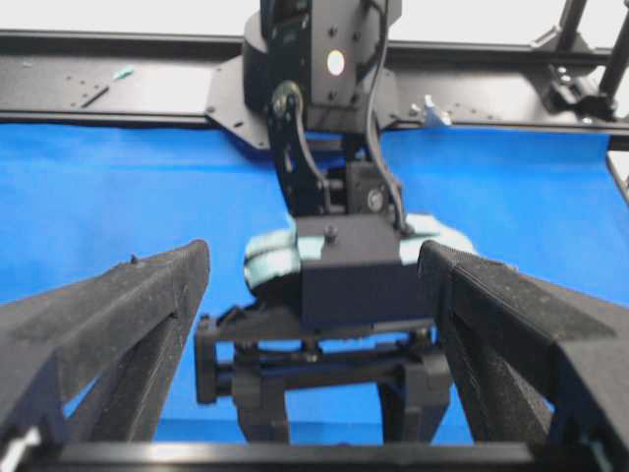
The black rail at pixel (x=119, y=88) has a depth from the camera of 701 mm.
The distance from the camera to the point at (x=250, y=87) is 620 mm.
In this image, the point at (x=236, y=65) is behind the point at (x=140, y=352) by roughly 552 mm.
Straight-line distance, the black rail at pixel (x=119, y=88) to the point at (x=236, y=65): 135 mm.
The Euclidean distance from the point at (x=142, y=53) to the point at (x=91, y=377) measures 717 mm.
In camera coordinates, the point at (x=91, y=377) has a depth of 100 mm.
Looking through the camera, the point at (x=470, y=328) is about 138 mm away.
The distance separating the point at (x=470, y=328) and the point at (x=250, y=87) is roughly 517 mm.
